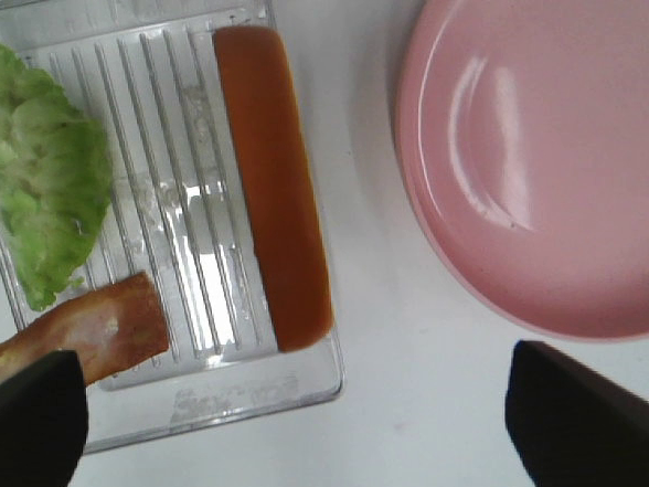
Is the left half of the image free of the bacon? no
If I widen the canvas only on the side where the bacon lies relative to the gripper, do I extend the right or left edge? left
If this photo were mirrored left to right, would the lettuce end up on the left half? no
